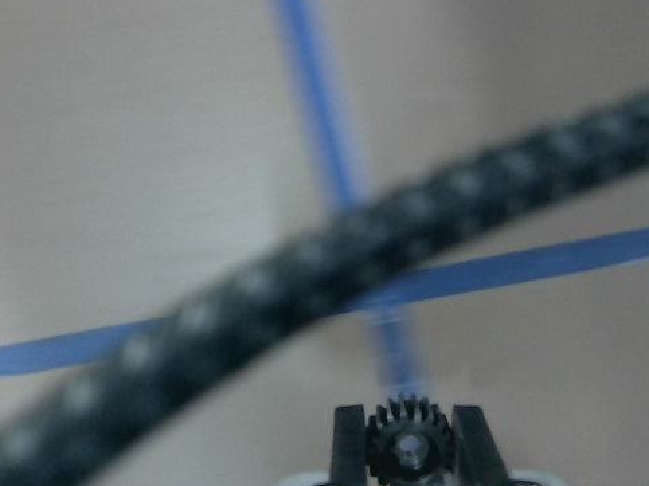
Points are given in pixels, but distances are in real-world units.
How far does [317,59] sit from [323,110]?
0.01m

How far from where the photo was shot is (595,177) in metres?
0.18

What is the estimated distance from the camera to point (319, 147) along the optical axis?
0.18 metres

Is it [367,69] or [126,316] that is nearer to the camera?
[367,69]

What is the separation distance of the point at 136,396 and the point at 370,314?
0.08m

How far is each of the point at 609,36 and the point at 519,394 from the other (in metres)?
0.11

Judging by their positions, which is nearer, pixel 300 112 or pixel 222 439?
pixel 300 112

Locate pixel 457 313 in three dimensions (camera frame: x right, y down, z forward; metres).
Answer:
(0.041, 0.022, 0.192)

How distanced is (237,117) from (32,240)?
7.5 cm

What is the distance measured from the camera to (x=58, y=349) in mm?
206

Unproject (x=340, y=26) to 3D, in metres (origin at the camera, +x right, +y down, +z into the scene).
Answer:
(0.005, -0.063, 0.178)

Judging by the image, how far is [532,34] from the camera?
17.4 cm

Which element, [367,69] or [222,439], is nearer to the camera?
[367,69]

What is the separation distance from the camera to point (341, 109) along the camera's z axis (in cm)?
18.3

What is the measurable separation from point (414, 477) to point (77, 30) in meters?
0.15

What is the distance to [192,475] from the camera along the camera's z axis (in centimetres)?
21.1

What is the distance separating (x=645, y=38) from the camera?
0.17 meters

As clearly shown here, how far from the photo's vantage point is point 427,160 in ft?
0.60

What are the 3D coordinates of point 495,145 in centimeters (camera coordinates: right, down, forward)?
(5.0, -2.9, 18.1)

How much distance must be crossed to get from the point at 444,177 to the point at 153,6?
0.323 feet

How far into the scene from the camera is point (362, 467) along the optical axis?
0.13 metres
